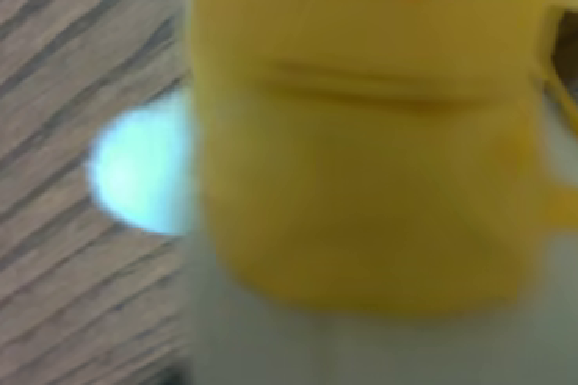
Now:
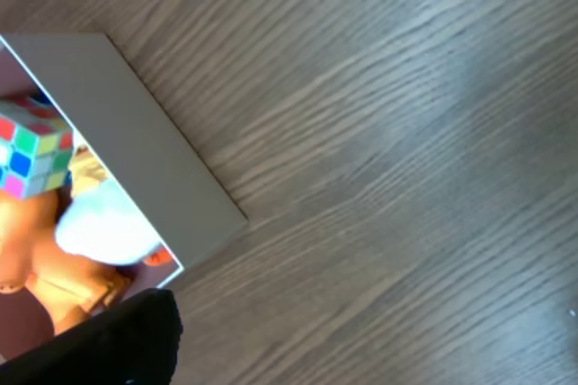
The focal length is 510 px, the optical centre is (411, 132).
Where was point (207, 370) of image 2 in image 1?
out of view
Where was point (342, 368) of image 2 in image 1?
out of view
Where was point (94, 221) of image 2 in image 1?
out of view
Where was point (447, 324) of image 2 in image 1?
out of view
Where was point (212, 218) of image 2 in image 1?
out of view
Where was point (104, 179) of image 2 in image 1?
out of view
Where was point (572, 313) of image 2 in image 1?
out of view
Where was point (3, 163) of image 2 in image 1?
out of view
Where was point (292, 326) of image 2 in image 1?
out of view
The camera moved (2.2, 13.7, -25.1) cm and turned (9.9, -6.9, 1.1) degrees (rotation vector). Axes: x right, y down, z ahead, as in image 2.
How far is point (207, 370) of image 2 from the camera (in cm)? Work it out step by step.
Match in image 1: out of view, so can't triangulate
Depth by eye ~ 45.4 cm
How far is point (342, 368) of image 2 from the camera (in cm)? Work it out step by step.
Match in image 1: out of view, so can't triangulate
Depth by eye ~ 43.2 cm
